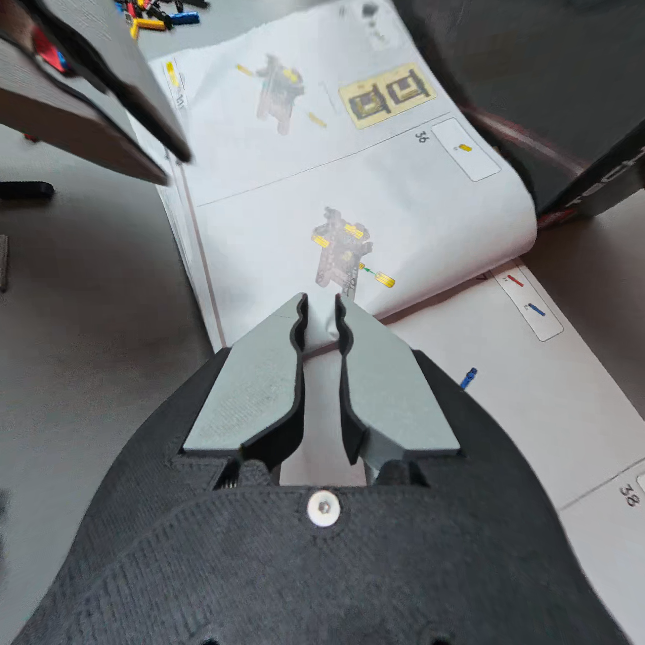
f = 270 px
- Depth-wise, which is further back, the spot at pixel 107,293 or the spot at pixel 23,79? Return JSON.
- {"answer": "spot at pixel 107,293"}
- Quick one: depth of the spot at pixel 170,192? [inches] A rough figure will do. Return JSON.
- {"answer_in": 7}
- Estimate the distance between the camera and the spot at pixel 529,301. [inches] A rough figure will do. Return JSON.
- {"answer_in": 6}
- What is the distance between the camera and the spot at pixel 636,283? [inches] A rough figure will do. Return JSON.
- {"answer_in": 7}
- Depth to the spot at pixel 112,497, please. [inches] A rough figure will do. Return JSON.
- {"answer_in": 2}
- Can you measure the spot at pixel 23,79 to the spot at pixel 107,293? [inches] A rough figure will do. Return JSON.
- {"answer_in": 5}
